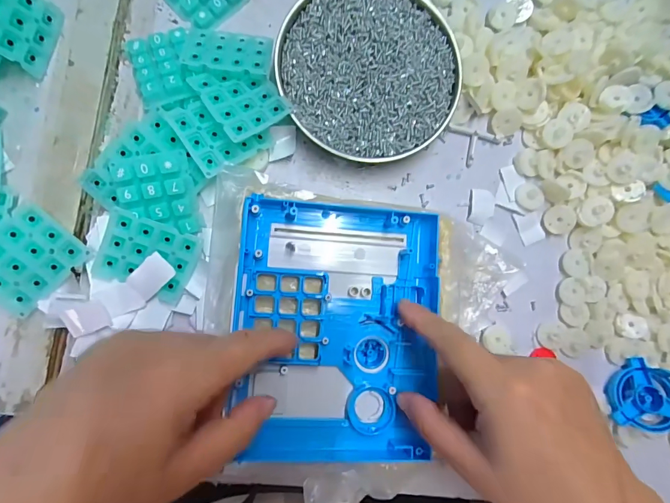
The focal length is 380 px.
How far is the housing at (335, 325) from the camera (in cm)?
25.2
